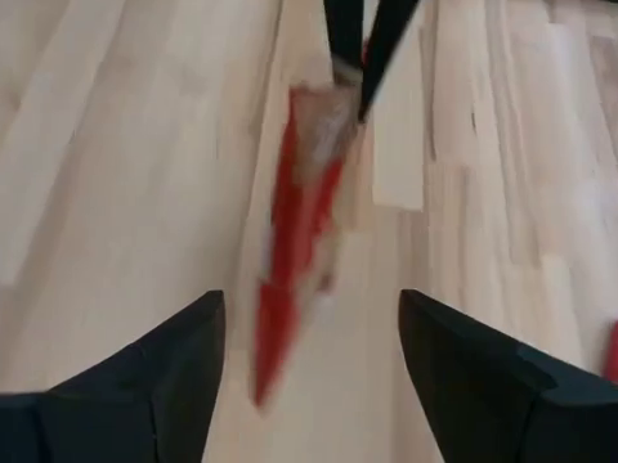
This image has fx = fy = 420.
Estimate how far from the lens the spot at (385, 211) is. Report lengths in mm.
Around 325 millimetres.
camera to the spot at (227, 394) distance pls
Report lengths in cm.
Around 24.8 centimetres.
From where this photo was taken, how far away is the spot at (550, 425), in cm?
Around 5.9 centimetres.
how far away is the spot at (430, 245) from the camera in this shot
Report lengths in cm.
Around 32.0 centimetres.
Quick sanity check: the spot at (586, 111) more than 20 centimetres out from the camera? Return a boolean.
True
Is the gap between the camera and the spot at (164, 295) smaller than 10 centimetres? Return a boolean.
False
